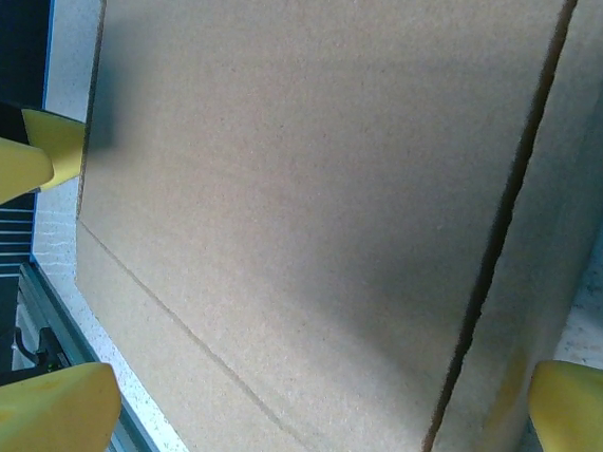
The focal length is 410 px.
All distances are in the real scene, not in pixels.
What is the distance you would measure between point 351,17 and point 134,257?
0.508ft

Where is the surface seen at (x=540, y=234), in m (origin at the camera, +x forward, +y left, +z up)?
(0.075, -0.044, -0.002)

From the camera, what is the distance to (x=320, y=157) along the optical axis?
0.12m

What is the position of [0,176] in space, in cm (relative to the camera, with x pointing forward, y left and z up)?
(19.1, 13.6, 2.2)

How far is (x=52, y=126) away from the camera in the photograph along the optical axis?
29.2 cm

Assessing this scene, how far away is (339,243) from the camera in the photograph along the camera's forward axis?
0.366ft

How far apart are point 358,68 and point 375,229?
0.04 meters

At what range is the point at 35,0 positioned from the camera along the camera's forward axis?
0.62m

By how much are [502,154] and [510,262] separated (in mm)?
21

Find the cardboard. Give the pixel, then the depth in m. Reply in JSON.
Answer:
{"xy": [294, 185], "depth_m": 0.125}

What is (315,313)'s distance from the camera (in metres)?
0.12

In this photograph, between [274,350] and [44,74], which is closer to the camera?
[274,350]

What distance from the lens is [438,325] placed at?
0.09 m

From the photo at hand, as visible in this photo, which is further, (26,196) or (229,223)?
(26,196)

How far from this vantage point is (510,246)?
78 mm

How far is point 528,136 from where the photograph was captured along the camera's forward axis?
7.6cm

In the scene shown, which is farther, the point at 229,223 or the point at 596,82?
the point at 229,223

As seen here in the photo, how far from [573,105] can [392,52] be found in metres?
0.04
